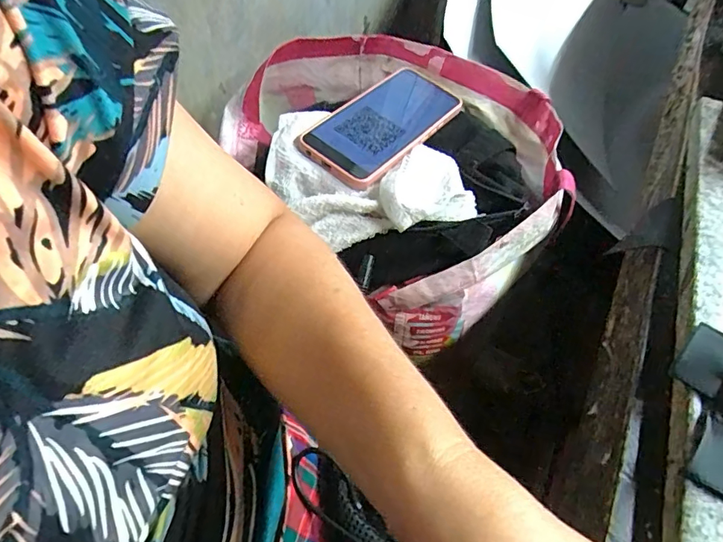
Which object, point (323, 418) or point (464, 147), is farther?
point (464, 147)

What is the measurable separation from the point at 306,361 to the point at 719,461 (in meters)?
0.201

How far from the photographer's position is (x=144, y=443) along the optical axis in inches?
7.91

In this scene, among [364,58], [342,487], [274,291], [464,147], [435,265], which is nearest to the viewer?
[274,291]

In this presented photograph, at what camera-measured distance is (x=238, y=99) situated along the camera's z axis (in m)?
0.517

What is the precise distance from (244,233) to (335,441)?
0.406ft

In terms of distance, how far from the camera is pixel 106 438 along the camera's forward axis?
187 mm

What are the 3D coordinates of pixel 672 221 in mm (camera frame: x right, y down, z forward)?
(231, -37, 350)

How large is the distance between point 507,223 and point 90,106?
0.316 m

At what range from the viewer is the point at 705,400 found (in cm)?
24.5

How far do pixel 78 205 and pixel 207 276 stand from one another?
0.089 m

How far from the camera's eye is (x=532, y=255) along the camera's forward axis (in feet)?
1.529

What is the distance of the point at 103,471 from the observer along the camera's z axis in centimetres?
18.8

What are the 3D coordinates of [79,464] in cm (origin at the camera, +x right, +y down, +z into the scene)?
(-10.5, 7.2, 18.2)

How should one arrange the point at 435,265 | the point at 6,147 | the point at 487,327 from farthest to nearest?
the point at 487,327, the point at 435,265, the point at 6,147

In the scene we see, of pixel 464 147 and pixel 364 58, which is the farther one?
pixel 364 58

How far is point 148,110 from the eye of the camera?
0.676 ft

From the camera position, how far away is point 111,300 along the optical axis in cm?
20.2

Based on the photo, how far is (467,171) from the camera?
1.383ft

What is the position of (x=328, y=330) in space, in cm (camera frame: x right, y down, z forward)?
(-1.5, 2.8, 22.7)

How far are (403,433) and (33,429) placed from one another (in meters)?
0.133

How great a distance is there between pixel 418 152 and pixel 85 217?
1.016ft

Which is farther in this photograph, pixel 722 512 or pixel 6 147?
pixel 722 512
